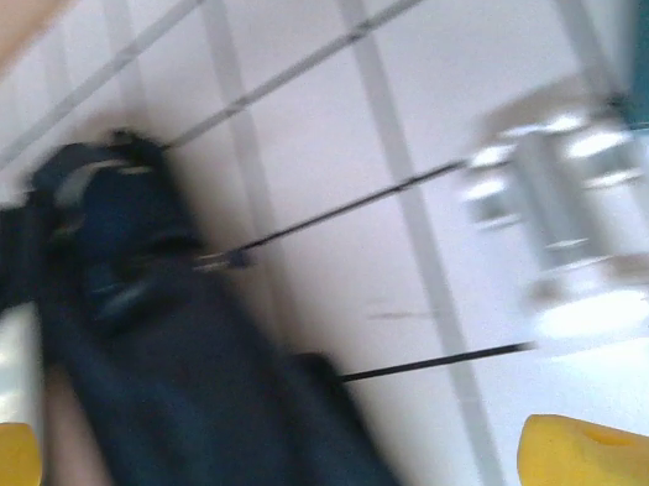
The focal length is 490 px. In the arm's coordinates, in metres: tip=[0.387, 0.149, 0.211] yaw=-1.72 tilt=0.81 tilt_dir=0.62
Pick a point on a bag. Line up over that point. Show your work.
Bag: pixel (178, 397)
Where the gripper would land: (499, 355)
Error right in the picture ~ -0.124 m
Error up in the picture ~ -0.016 m
Picture right, in the arm's axes = (cos(yaw), sin(yaw)) = (cos(-1.72), sin(-1.72)) = (-0.149, -0.989)
Picture up, in the arm's axes = (-sin(yaw), cos(yaw)) = (0.989, -0.149)
Move = error right * picture right + error up * picture up = -0.124 * (-0.149, -0.989) + (-0.016) * (0.989, -0.149) = (0.003, 0.125) m
Target = tip + move = (0.387, 0.149) + (0.003, 0.125) = (0.390, 0.274) m
Length of the move = sqrt(0.003**2 + 0.125**2) = 0.125 m
Lined up before the move (within 0.02 m)? 0.125 >= 0.02, so no
